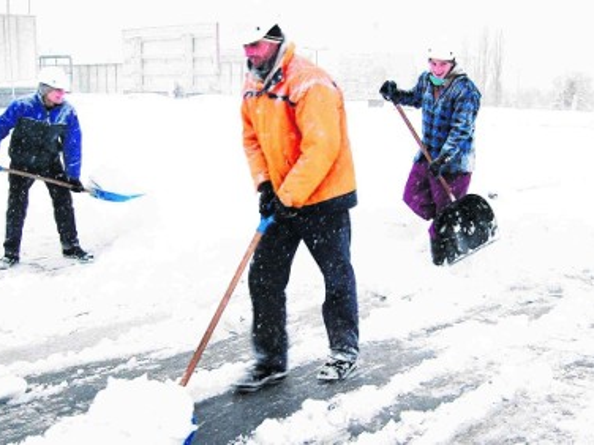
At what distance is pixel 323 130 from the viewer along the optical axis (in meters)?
3.27

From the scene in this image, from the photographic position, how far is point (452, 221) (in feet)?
18.6

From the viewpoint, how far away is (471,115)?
554 centimetres

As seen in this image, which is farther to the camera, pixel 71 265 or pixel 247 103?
pixel 71 265

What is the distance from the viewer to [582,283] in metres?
5.31

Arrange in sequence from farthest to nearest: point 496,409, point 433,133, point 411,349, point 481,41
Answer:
point 481,41 > point 433,133 > point 411,349 > point 496,409

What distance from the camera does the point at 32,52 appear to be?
82.3 feet

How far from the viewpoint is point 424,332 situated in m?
4.31

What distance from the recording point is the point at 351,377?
11.9 ft

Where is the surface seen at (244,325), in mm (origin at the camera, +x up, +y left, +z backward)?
(-622, 316, -4529)

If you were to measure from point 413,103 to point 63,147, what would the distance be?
2961mm

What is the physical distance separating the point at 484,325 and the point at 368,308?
0.79m

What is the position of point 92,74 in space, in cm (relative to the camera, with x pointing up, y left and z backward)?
(877, 1212, -4518)

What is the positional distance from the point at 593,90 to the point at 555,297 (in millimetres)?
74662

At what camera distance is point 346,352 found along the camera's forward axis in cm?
364

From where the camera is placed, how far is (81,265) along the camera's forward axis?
20.4ft

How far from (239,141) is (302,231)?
10.00 meters

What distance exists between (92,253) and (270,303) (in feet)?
11.2

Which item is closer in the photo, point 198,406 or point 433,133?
point 198,406

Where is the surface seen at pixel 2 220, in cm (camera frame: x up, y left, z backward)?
(3, 307, -799)

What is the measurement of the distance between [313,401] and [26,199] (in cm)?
397

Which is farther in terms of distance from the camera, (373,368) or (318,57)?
(318,57)

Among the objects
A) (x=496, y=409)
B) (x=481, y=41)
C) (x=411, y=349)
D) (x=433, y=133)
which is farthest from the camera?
(x=481, y=41)
